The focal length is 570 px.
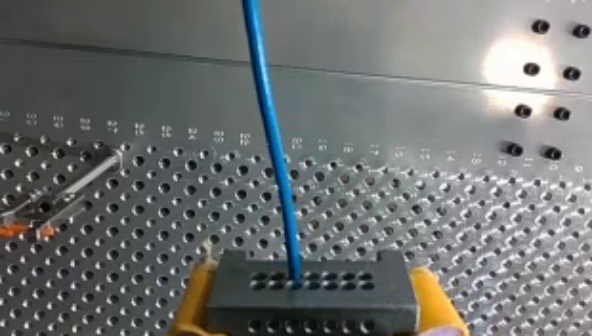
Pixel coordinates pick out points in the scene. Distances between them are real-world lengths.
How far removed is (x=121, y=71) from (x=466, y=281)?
1.046ft

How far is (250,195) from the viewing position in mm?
453

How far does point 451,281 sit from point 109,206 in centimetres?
28.5

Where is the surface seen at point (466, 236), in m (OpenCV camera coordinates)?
(0.138, 0.055, 0.461)

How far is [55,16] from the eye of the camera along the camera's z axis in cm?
42.1

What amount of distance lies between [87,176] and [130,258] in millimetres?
103

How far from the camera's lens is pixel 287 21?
0.421 m

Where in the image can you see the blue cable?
[274, 129]

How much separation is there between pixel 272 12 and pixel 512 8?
17.2 centimetres

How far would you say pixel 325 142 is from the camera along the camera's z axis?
1.451 ft

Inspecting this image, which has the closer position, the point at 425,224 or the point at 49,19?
the point at 49,19

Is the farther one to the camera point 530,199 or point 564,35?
point 530,199

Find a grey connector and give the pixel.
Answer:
[314,308]

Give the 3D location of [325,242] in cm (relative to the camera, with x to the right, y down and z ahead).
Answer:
(2.4, 6.1, 46.3)

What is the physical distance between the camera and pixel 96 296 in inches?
18.68

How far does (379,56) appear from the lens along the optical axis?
426 mm

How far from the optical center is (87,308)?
1.565ft

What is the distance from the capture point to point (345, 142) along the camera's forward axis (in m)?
0.442
